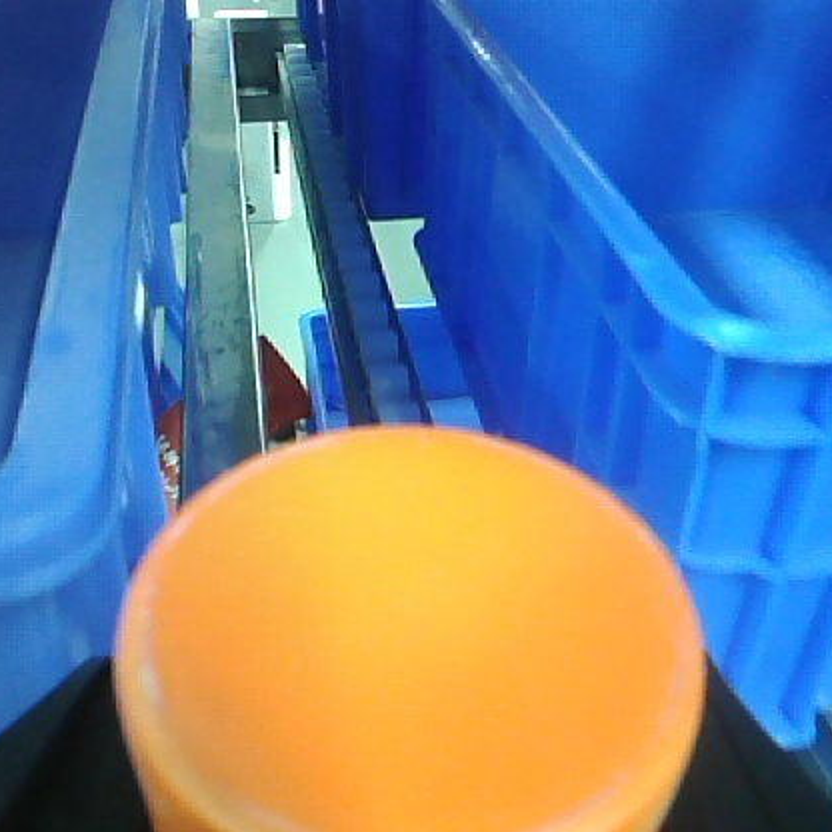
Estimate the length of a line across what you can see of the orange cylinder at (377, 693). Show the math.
Actual span: about 4.6 cm
Endpoints: (117, 693), (705, 693)
Span in the image = 705 - 117 = 588 px
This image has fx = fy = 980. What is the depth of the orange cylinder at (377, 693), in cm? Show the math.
Distance = focal length * actual span / span in the image = 980 * 4.6 / 588 = 7.7 cm
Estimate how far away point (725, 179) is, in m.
0.637
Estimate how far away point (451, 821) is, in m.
0.069
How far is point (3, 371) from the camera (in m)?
0.483
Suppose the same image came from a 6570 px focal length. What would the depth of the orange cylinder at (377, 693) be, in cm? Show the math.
Distance = focal length * actual span / span in the image = 6570 * 4.6 / 588 = 51.4 cm
